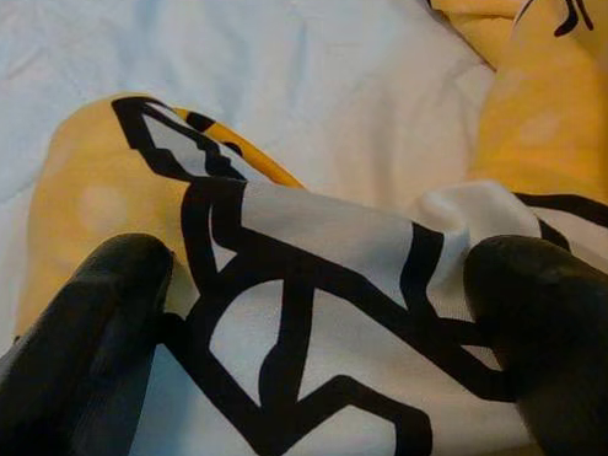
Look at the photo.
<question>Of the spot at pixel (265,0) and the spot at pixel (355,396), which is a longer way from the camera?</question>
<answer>spot at pixel (265,0)</answer>
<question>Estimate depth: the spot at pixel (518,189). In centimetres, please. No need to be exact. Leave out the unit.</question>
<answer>13</answer>
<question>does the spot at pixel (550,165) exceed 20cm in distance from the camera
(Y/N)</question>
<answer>N</answer>
